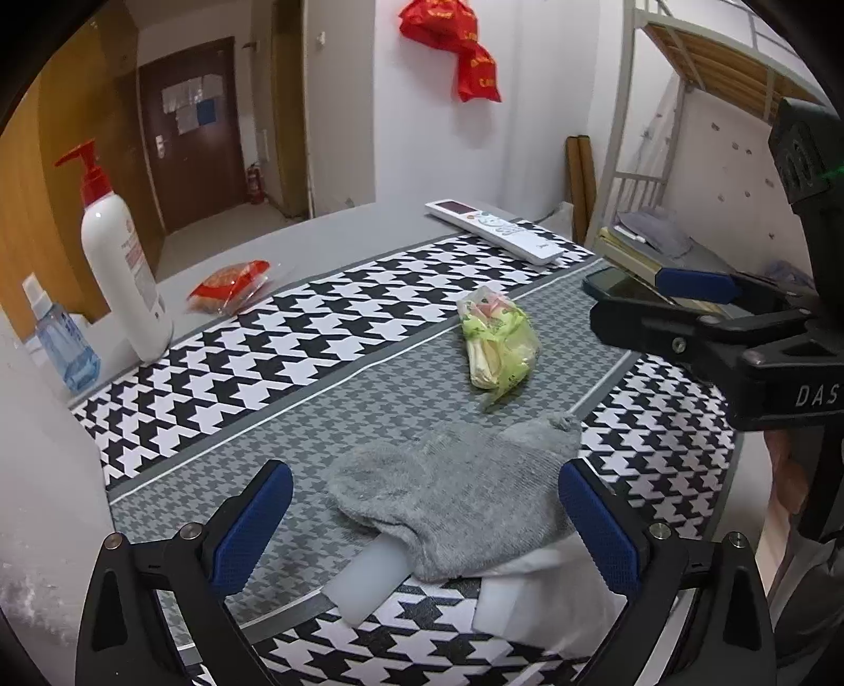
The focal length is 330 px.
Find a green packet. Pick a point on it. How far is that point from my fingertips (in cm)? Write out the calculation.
Where the fingertips would meet: pixel (424, 452), depth ~ 13.1 cm
Green packet: pixel (498, 341), depth ~ 18.7 cm
Ahead = object depth - fingertip depth = 18.7 - 13.1 = 5.6 cm
Right of the fingertips ~ 4.3 cm
Down from the fingertips ~ -5.0 cm
Distance = sqrt(ahead**2 + right**2 + down**2) = sqrt(5.6**2 + 4.3**2 + (-5.0)**2) = 8.7 cm
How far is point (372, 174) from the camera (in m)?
1.126
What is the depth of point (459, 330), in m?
0.241
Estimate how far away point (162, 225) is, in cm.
230.6
